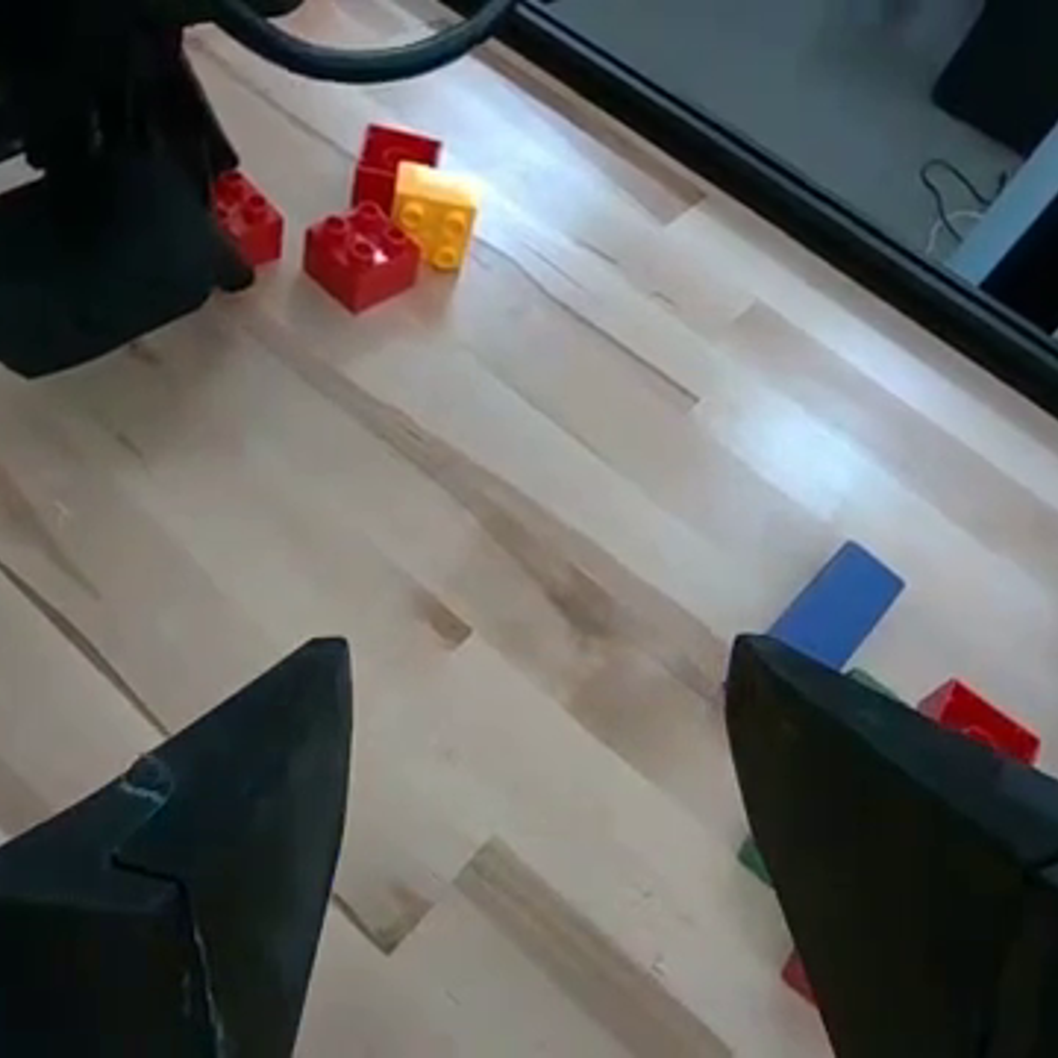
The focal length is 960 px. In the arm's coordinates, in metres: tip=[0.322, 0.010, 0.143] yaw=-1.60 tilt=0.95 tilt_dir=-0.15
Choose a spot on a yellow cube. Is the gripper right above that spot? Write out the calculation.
Yellow cube: pixel (433, 204)
Spot straight below the gripper: (400, 940)
Gap right in the picture: about -0.002 m
Gap up in the picture: about 0.256 m
Picture right, in the arm's axes = (cos(yaw), sin(yaw)) = (cos(-1.60), sin(-1.60)) = (-0.029, -1.000)
Picture up, in the arm's axes = (-sin(yaw), cos(yaw)) = (1.000, -0.029)
Move = gap right * picture right + gap up * picture up = -0.002 * (-0.029, -1.000) + 0.256 * (1.000, -0.029) = (0.256, -0.005) m
Goal = tip + move = (0.322, 0.010) + (0.256, -0.005) = (0.578, 0.005) m
Length of the move = sqrt(0.256^2 + (-0.005)^2) = 0.256 m
Lined up (within 0.02 m)? 0.256 >= 0.02, so no
